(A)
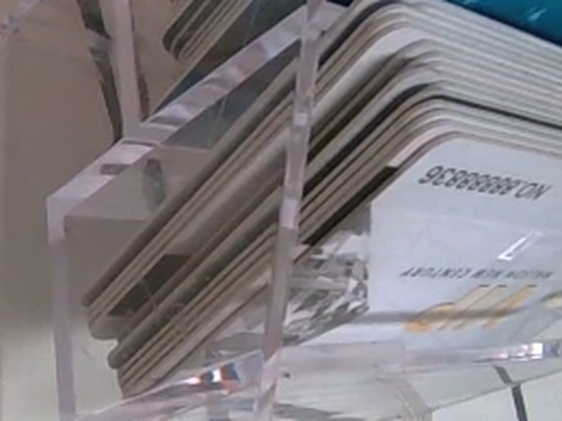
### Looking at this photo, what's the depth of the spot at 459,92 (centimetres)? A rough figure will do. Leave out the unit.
9

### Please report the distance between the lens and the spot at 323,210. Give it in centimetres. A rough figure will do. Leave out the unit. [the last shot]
9

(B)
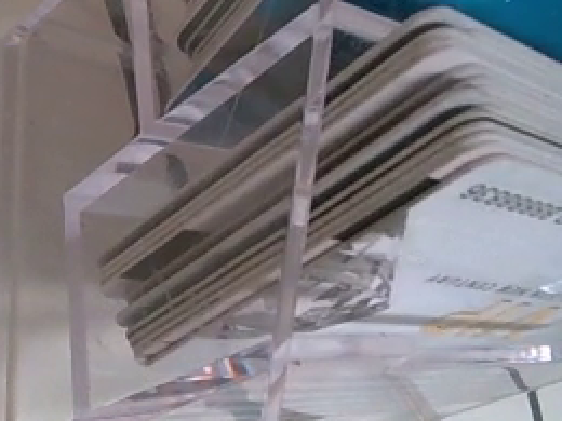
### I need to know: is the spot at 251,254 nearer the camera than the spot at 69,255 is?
yes

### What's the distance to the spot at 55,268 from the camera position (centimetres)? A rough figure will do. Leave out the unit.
13

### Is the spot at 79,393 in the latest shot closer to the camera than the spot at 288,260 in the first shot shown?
no

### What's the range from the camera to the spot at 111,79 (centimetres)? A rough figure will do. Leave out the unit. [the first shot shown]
13

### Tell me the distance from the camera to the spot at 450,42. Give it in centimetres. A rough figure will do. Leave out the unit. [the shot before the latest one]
9

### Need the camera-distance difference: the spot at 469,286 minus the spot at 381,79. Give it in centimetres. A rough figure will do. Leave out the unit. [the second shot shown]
3

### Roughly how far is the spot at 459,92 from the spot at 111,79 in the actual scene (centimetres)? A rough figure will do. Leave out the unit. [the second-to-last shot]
6

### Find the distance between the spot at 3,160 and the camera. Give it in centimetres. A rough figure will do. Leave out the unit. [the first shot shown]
12

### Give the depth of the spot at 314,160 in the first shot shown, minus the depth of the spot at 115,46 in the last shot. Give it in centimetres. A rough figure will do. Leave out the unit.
-5

